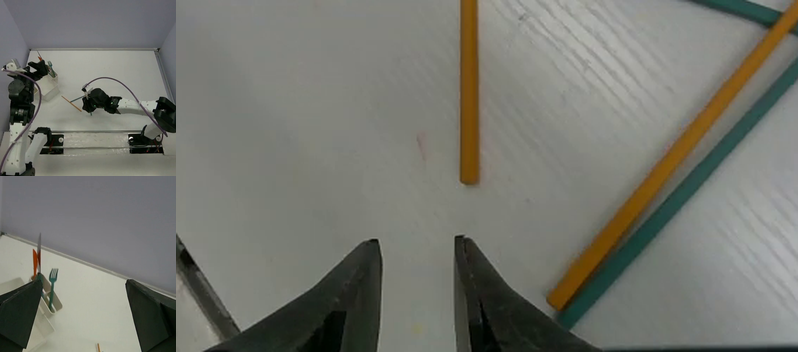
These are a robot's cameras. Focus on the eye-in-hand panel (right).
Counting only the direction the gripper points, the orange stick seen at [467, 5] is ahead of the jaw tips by 116 millimeters.
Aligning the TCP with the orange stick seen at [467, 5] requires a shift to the right.
